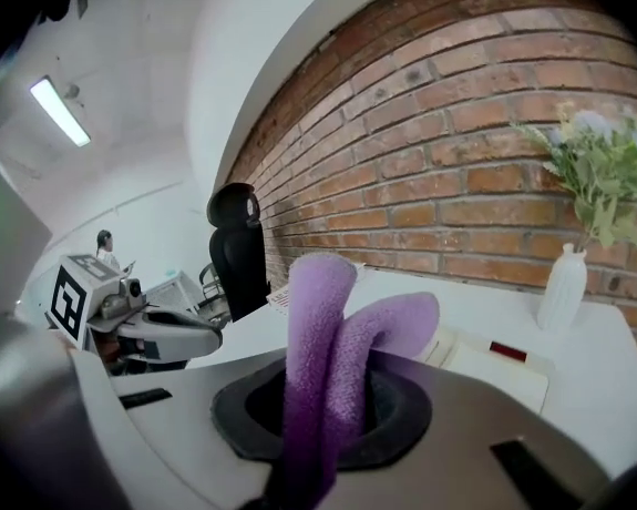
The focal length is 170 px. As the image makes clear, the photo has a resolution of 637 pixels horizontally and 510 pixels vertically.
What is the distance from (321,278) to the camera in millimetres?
88

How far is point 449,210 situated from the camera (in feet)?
0.933

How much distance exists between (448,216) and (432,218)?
35mm

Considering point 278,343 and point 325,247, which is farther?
point 325,247

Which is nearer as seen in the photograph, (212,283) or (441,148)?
(441,148)

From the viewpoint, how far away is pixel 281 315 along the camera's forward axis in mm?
406

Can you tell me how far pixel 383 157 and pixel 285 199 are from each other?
1.647ft

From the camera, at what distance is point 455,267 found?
0.308 m

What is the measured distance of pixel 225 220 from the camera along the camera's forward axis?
577 mm

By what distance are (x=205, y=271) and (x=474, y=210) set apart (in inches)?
125.97

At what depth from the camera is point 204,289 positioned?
2.513 m

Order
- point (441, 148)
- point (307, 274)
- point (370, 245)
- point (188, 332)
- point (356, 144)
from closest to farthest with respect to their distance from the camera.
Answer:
point (307, 274)
point (188, 332)
point (441, 148)
point (356, 144)
point (370, 245)

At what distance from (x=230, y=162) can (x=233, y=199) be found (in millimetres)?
567

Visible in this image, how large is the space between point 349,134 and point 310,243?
1.449 feet

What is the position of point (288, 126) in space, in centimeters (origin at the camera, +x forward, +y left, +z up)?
(54.5, 11.6, 48.3)

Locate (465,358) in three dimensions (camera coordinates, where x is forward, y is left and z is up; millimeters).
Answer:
(111, -142, -99)

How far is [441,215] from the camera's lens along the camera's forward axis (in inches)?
11.83

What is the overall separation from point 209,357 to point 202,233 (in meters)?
2.908

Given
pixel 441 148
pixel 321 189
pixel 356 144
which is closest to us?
pixel 441 148

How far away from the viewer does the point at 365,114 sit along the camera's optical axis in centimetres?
33.5

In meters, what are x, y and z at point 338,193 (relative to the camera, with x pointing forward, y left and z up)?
(0.501, -0.061, 0.191)

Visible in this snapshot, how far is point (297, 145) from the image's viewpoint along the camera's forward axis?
0.555 metres

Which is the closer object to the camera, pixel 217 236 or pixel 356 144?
pixel 356 144
